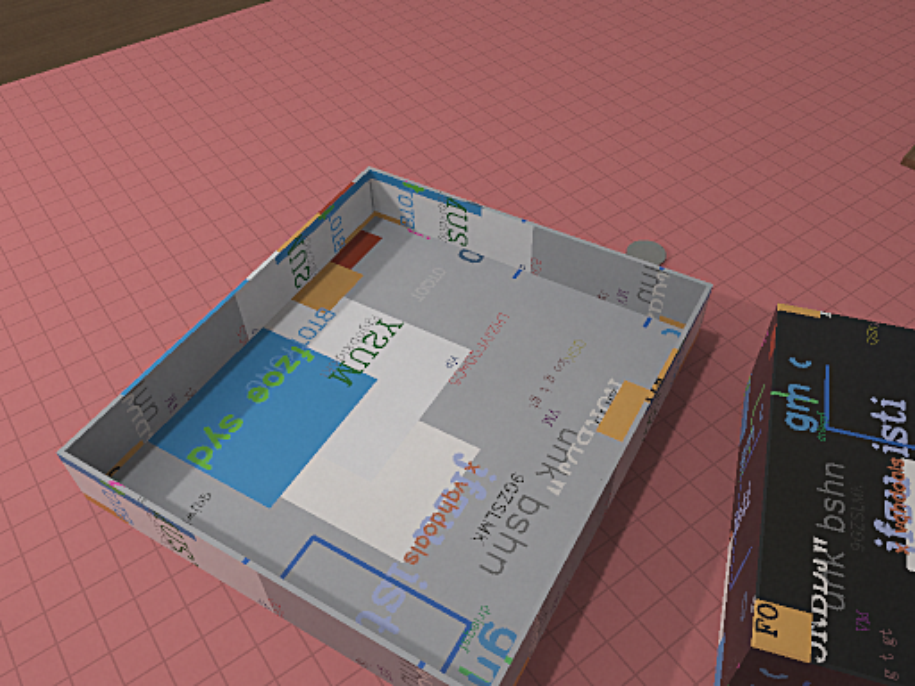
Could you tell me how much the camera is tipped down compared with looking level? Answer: 48 degrees
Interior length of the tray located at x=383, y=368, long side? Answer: 18.4 cm
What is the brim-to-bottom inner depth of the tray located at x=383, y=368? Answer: 2.8 cm
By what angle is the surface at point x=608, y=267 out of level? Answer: 90 degrees
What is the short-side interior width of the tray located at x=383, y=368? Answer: 16.3 cm
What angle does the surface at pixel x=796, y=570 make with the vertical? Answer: 90 degrees
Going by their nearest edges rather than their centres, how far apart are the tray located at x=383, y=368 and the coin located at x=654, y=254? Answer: 2.8 cm
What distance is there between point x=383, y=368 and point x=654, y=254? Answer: 14.0 cm
